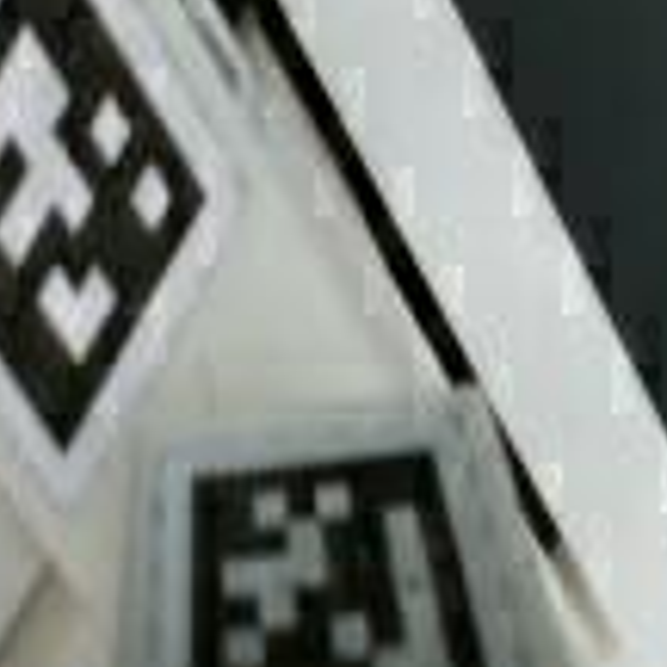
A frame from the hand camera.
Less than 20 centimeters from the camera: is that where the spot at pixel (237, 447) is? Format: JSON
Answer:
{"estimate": true}
